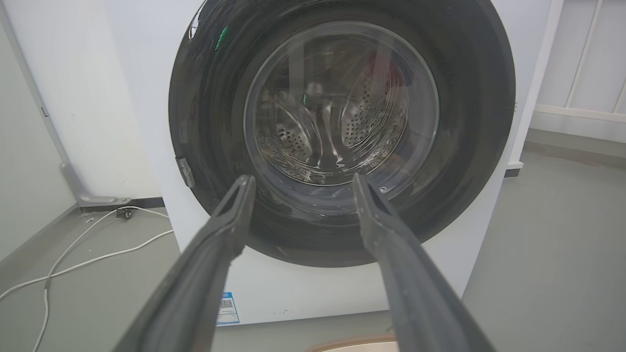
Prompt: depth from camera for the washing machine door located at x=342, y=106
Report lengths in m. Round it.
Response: approximately 0.42 meters

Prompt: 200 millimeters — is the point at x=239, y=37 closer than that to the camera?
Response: no

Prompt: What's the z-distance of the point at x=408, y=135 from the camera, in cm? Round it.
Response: approximately 45 centimeters

